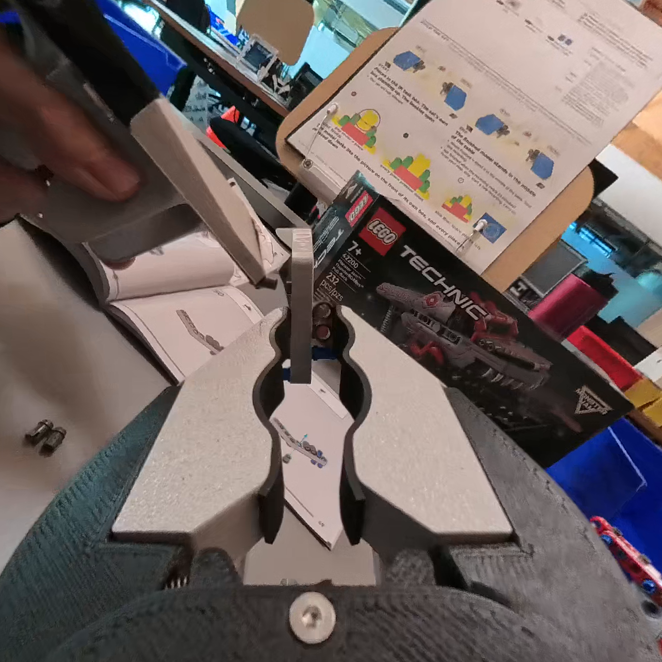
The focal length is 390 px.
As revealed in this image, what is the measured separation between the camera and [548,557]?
0.061 meters

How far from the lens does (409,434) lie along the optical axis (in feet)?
0.267

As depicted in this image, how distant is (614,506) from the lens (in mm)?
326

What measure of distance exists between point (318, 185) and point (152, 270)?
0.271m

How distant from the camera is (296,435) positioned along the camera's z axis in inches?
10.11

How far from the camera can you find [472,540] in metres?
0.063

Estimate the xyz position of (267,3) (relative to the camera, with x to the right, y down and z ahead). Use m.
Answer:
(-0.288, -1.434, 1.762)

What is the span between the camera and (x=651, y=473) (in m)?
0.555

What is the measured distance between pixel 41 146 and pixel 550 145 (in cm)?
52.1

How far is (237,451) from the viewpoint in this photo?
7.5 centimetres

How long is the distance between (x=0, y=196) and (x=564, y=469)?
0.518 metres

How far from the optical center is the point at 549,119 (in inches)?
19.13

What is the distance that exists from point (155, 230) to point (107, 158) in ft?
0.121

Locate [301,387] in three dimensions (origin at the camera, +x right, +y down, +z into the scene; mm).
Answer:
(-25, 45, 305)

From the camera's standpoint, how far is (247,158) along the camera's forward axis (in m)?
2.310

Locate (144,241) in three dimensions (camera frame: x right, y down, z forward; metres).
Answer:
(-0.079, -0.037, 0.162)

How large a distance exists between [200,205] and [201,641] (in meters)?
0.122
